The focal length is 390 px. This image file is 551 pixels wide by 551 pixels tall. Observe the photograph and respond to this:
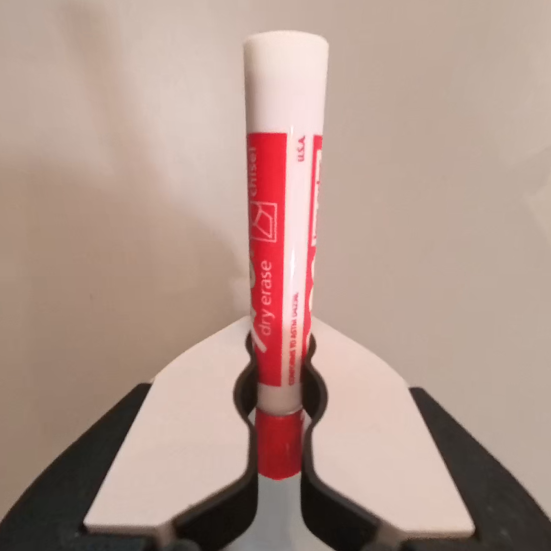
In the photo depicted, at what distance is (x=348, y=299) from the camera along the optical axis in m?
0.186

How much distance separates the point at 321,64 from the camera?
89 mm

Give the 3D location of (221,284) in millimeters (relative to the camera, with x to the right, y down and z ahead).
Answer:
(-24, 6, 178)

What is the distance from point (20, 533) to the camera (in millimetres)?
56

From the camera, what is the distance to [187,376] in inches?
3.79

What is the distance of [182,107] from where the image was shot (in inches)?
8.14

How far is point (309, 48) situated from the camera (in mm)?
86

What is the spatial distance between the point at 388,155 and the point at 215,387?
173 mm

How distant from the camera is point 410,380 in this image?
17.6 cm

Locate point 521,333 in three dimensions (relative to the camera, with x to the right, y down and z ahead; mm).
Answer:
(128, 32, 195)

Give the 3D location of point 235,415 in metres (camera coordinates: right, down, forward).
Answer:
(-0.009, 0.032, 0.083)

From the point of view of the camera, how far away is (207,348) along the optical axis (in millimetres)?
108

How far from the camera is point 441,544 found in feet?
0.181
